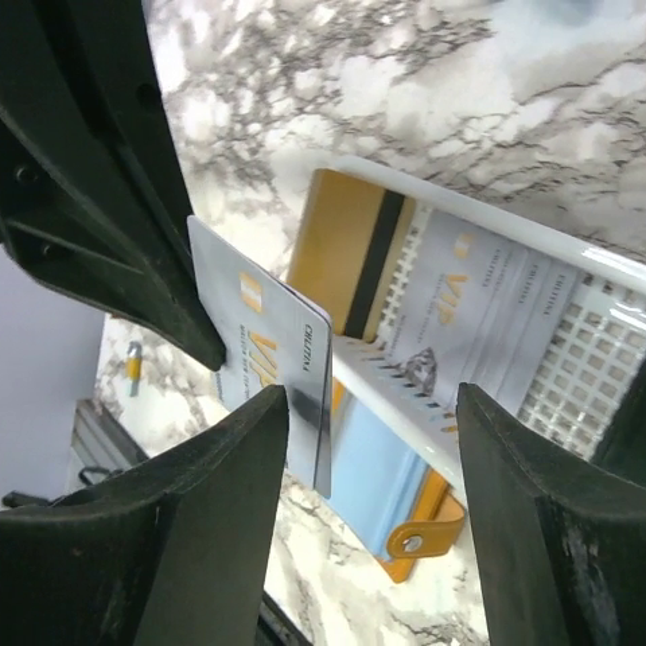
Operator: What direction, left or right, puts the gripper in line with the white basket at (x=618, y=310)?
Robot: right
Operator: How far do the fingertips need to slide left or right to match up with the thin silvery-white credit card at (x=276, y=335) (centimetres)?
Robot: 2.5 left
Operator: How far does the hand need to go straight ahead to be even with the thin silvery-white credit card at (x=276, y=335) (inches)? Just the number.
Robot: 0.3
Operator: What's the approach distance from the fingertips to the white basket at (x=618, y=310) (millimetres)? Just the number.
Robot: 59
